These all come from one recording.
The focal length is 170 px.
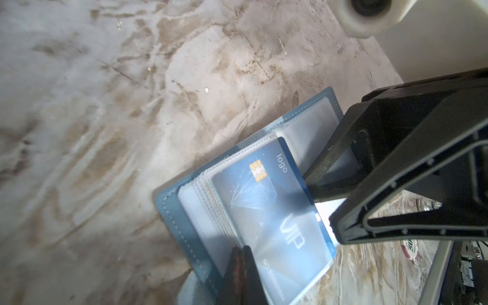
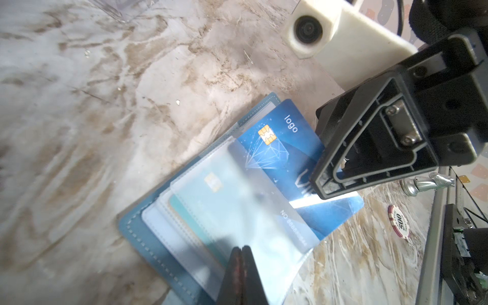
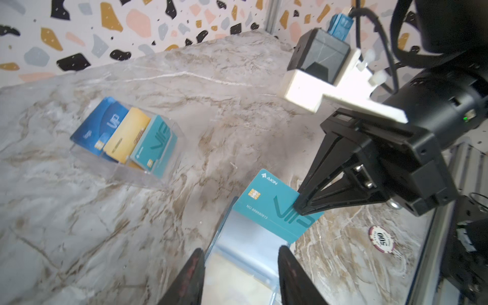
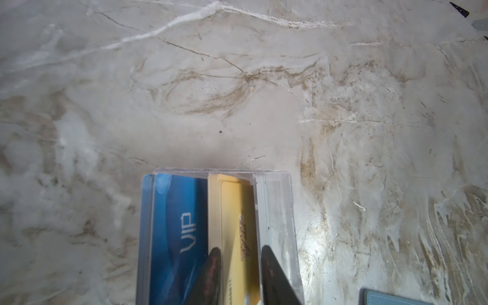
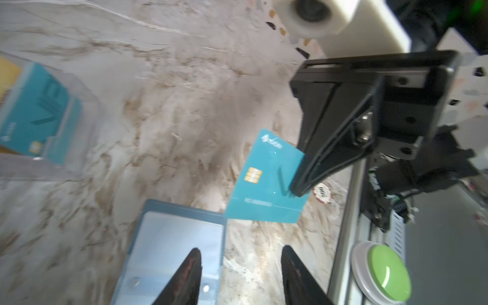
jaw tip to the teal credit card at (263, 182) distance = 4 centimetres
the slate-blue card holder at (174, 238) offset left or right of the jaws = left: 7 centimetres
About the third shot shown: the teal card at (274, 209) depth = 18 centimetres
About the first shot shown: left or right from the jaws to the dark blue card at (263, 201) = right
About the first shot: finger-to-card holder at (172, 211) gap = 4 centimetres
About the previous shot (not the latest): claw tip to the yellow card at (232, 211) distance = 3 centimetres
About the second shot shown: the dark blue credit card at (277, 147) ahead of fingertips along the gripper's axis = 5 centimetres
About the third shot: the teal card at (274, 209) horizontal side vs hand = right
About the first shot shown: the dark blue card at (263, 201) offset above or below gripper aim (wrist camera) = up: 2 centimetres
